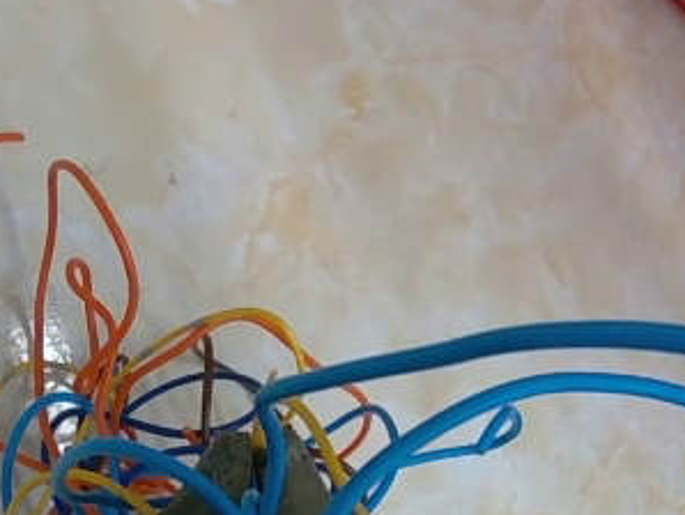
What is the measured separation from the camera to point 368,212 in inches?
10.87

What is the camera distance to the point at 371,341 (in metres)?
0.267

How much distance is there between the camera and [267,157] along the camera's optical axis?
0.838 ft

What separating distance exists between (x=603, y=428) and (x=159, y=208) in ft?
0.622

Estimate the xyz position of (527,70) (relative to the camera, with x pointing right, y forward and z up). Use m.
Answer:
(0.066, 0.340, 0.067)

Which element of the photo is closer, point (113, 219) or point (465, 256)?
point (113, 219)

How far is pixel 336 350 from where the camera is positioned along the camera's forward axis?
0.258 meters

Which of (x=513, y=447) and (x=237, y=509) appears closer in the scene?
(x=237, y=509)

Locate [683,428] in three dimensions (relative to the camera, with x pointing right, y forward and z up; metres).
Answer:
(0.134, 0.364, -0.068)

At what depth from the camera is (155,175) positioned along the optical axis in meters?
0.230

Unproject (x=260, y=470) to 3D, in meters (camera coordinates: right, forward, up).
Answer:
(-0.011, 0.121, -0.029)

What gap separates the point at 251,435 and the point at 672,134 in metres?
0.308

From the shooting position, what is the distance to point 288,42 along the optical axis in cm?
26.9

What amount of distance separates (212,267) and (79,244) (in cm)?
3.8

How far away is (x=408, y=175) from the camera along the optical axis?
0.952 ft

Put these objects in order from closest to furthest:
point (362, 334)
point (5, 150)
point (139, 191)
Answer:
point (5, 150), point (139, 191), point (362, 334)

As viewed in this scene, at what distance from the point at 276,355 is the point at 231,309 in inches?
0.74

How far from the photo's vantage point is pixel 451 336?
0.949 feet

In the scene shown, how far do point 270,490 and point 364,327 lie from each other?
6.18 inches

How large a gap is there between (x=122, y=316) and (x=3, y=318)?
0.030 m

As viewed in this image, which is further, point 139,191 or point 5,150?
point 139,191

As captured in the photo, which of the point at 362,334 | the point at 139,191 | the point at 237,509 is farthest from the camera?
the point at 362,334

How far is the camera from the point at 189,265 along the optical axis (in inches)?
9.14
